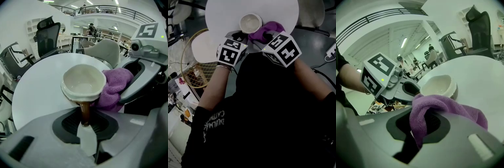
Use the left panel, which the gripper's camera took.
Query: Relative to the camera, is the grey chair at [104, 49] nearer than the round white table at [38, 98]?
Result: nope
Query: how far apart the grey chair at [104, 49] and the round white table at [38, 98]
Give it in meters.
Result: approximately 0.744 meters
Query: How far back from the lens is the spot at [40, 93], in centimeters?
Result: approximately 14.1 centimeters
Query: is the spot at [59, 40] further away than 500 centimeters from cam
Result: nope
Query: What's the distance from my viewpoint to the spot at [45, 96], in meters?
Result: approximately 0.137 meters
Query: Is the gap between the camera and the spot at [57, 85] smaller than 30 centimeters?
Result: yep
